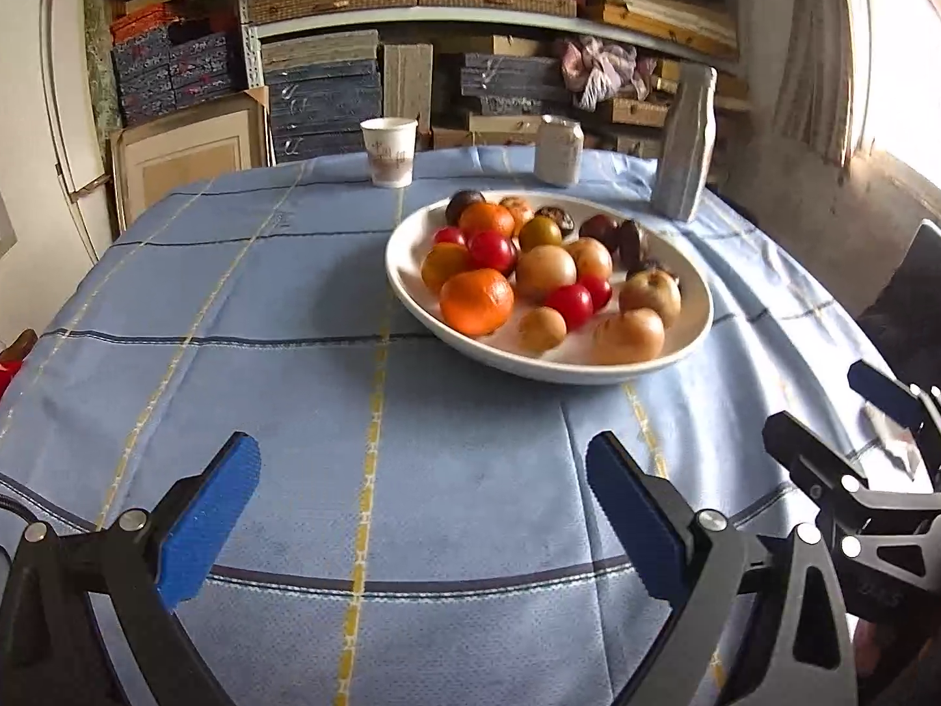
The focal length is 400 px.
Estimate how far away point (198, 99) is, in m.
1.107
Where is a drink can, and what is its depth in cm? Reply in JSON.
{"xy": [559, 138], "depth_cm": 45.3}
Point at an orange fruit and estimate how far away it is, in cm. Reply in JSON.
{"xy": [477, 300], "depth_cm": 23.1}
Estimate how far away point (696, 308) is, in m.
0.246
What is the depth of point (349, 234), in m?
0.390
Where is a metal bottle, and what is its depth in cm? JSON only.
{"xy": [689, 133], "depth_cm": 36.4}
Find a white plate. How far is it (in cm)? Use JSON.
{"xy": [415, 238], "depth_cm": 32.6}
